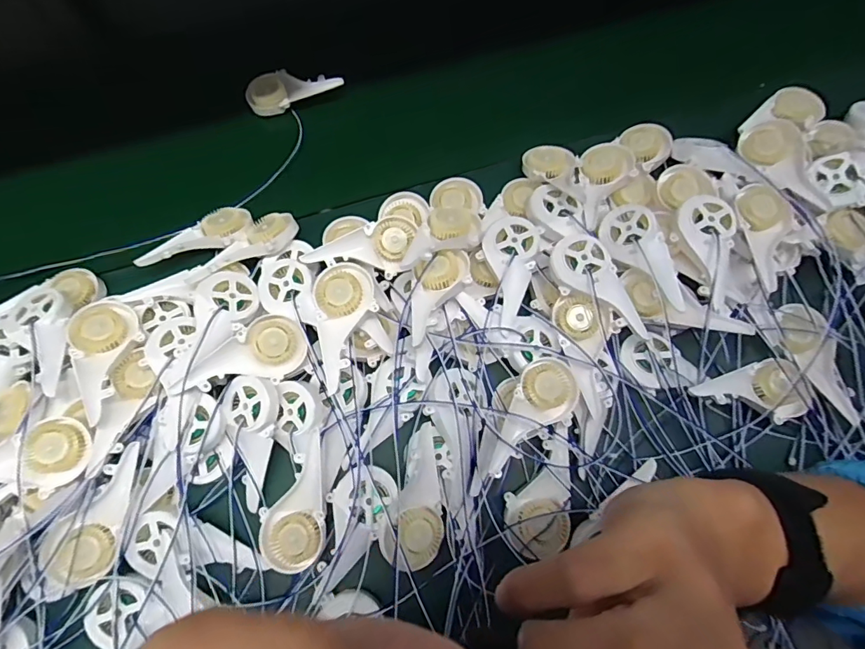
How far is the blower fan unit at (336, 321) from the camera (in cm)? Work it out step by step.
Edges: (318, 275), (335, 392)
Physical span ≈ 8.7 cm
Span in the image = √((335 − 318)² + (392 − 275)²) = 118 px
Focal length ≈ 470 px
Depth = focal length × physical span / span in the image = 470 × 8.7 / 118 = 34.7 cm
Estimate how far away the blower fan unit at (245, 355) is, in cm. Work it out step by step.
Edges: (175, 380), (303, 364)
Physical span ≈ 9.2 cm
Span in the image = √((303 − 175)² + (380 − 364)²) = 129 px
Depth = focal length × physical span / span in the image = 470 × 9.2 / 129 = 33.5 cm
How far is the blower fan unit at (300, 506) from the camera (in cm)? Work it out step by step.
Edges: (293, 436), (293, 574)
Physical span ≈ 9.5 cm
Span in the image = 574 − 436 = 138 px
Depth = focal length × physical span / span in the image = 470 × 9.5 / 138 = 32.4 cm
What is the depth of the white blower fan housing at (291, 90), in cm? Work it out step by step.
Edges: (257, 116), (341, 77)
Physical span ≈ 8.8 cm
Span in the image = √((341 − 257)² + (116 − 77)²) = 93 px
Depth = focal length × physical span / span in the image = 470 × 8.8 / 93 = 44.5 cm
